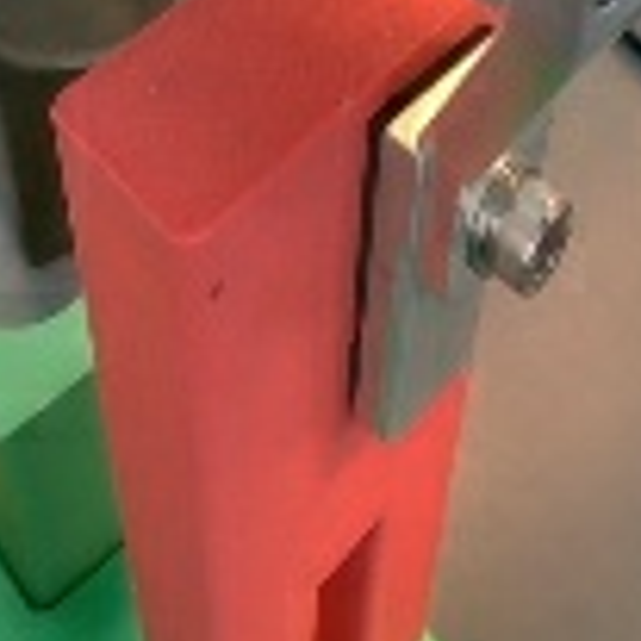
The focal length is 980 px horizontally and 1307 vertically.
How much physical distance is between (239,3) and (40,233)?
0.268m

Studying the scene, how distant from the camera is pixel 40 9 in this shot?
17.43 inches

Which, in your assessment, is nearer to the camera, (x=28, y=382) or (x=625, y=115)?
(x=28, y=382)

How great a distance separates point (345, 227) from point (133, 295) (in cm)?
3.1

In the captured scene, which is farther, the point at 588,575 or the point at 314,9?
the point at 588,575

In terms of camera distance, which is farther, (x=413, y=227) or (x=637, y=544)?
(x=637, y=544)

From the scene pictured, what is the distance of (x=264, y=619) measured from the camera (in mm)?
160

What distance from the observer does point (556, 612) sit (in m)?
0.312

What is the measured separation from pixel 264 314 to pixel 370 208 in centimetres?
2.0

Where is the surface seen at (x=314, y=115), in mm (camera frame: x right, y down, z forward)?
(-1, -19, 126)

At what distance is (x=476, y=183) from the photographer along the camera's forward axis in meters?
0.127

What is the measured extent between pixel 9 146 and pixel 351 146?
258mm

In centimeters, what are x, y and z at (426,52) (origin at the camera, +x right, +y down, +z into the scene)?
(1.4, -2.6, 13.2)

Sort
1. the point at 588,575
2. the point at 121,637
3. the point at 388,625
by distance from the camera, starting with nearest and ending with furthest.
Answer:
the point at 388,625
the point at 121,637
the point at 588,575

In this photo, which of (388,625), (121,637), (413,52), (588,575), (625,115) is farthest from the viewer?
(625,115)

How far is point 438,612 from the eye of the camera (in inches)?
12.19

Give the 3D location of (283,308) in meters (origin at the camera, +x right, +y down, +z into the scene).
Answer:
(-0.005, -0.001, 0.137)

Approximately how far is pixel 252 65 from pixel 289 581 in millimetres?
67

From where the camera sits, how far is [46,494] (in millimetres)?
228

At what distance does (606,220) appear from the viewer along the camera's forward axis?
41.6 centimetres

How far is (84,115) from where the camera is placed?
122 millimetres

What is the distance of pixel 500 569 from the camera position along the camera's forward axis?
320 millimetres
